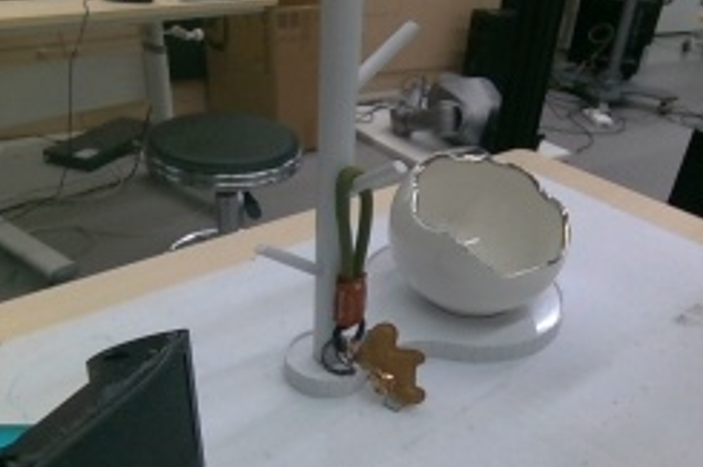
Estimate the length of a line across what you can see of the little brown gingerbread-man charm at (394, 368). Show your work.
Real span: about 5.4 cm
Endpoints: (364, 338), (423, 396)
Span in the image = sqrt((423 - 364)^2 + (396 - 338)^2) = 83 px
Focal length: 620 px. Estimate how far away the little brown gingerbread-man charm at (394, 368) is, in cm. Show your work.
Depth = focal length * real span / span in the image = 620 * 5.4 / 83 = 40.3 cm
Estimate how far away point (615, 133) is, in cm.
316.8
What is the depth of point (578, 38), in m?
3.875
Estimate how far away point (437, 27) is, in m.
3.206
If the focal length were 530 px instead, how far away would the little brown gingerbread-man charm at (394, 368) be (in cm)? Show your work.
Depth = focal length * real span / span in the image = 530 * 5.4 / 83 = 34.5 cm
